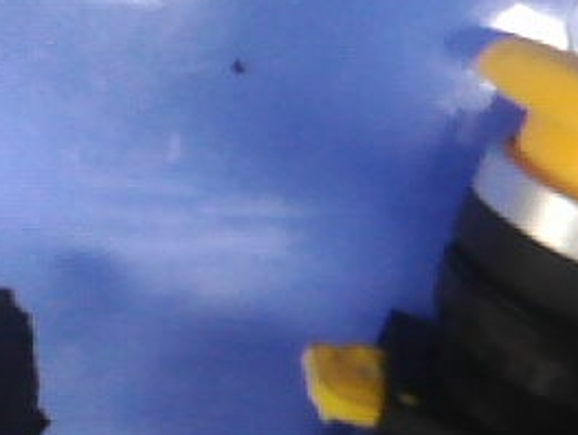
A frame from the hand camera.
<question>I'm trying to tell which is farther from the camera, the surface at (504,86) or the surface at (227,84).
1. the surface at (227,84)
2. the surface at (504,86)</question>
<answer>1</answer>
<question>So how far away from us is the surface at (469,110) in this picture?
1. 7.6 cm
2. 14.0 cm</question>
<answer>2</answer>
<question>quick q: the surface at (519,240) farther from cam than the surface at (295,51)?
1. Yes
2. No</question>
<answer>2</answer>
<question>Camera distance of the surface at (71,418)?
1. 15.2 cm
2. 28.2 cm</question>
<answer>1</answer>
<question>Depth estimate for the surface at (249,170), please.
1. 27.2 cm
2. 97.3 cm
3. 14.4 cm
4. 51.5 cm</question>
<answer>3</answer>
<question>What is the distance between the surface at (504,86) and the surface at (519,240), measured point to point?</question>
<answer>1.7 cm</answer>
